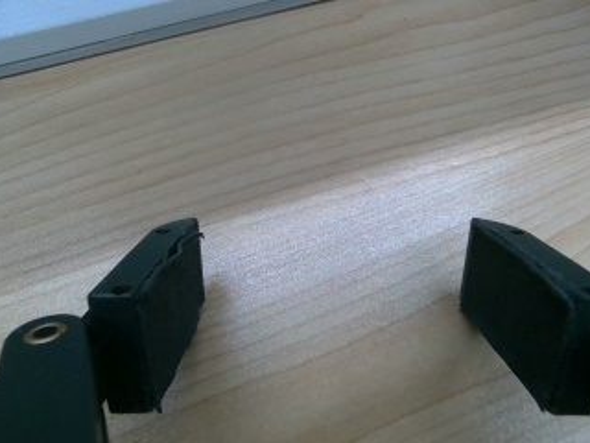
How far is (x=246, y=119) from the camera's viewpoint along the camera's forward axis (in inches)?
5.37

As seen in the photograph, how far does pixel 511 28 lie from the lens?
162 mm

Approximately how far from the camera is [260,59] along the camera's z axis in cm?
15.1

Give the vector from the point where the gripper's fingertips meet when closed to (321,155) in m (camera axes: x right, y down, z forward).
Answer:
(-0.001, -0.028, 0.016)

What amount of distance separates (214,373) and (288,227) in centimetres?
4.4

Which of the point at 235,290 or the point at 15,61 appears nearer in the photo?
the point at 235,290

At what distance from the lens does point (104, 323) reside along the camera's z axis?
0.063m

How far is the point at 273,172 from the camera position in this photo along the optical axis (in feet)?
0.411

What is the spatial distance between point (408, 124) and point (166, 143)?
3.20 inches

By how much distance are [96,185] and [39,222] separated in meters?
0.019

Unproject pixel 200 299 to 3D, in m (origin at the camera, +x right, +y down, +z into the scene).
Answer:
(-0.024, 0.020, 0.100)

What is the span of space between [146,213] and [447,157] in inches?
3.75

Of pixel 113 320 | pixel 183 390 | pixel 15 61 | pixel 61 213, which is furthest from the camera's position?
pixel 15 61

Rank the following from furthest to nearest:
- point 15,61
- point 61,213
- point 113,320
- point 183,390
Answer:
point 15,61 → point 61,213 → point 183,390 → point 113,320

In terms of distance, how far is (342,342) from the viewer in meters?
0.100

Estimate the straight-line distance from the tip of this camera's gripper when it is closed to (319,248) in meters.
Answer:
0.003

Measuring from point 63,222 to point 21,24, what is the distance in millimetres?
77

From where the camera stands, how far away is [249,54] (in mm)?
153

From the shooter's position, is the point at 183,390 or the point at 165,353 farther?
the point at 183,390

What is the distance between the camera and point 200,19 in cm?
15.6

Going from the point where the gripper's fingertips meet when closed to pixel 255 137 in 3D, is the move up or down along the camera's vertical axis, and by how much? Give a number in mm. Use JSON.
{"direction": "up", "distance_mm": 34}

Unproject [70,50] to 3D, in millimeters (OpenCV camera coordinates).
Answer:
(-83, -63, 146)

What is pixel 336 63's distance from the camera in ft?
0.494

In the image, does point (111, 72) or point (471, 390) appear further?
point (111, 72)

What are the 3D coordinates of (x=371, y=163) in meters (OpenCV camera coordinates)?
(0.024, -0.018, 0.127)

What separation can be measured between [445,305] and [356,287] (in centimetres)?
2.3

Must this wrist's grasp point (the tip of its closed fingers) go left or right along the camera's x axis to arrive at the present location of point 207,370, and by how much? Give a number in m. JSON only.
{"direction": "left", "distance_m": 0.031}
